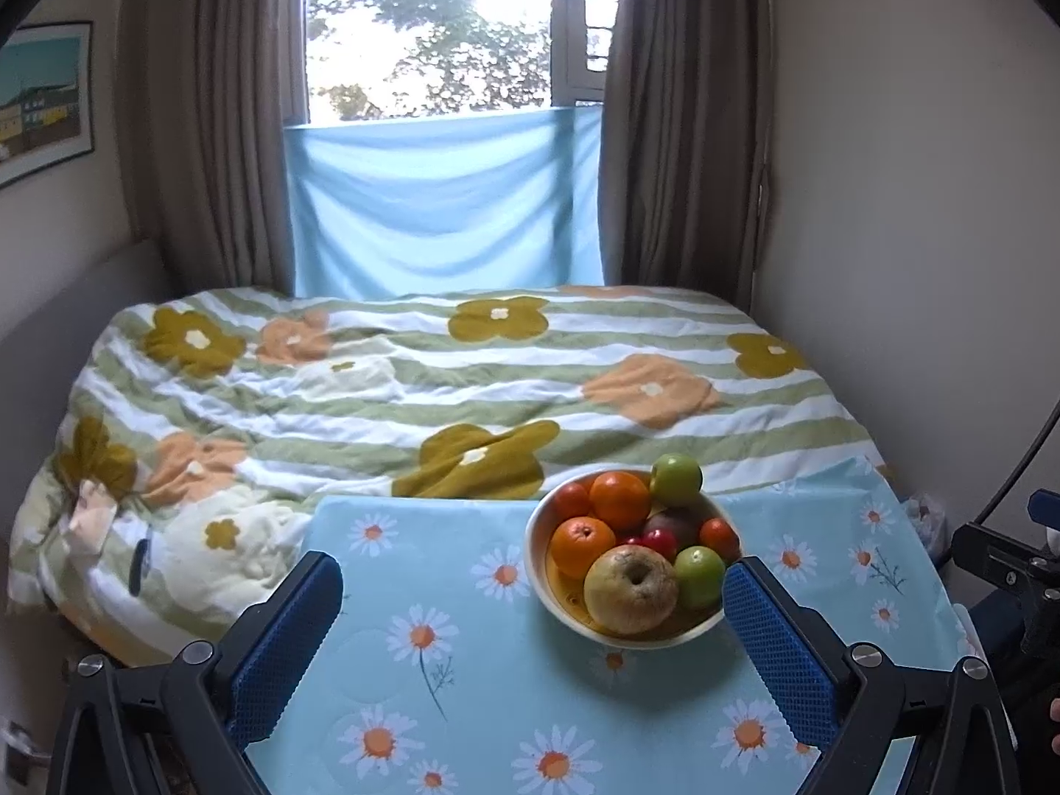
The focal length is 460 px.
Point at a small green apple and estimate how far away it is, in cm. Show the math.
Location: (675, 483)
Edge pixels: (676, 454), (676, 506)
Apparent size = 506 − 454 = 52 px
Actual size ≈ 4.9 cm
Depth = focal length × actual size / apparent size = 460 × 4.9 / 52 = 43.3 cm
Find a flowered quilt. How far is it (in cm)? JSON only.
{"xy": [220, 410], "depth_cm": 88.1}
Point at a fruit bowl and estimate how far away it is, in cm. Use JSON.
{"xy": [560, 593], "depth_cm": 37.7}
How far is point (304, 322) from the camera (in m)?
1.18
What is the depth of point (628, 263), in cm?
151.9
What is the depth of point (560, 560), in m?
0.38
